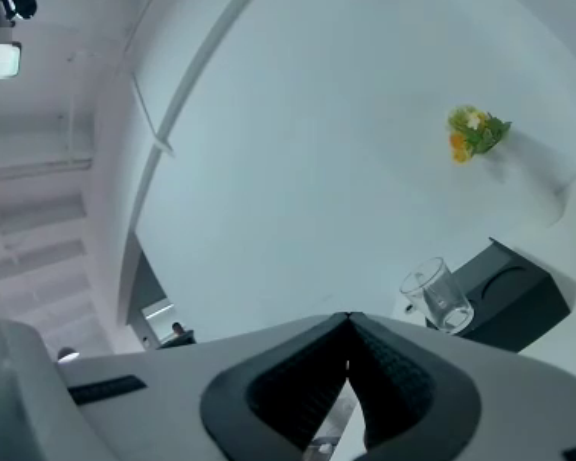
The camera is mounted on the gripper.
white wall in frame = true
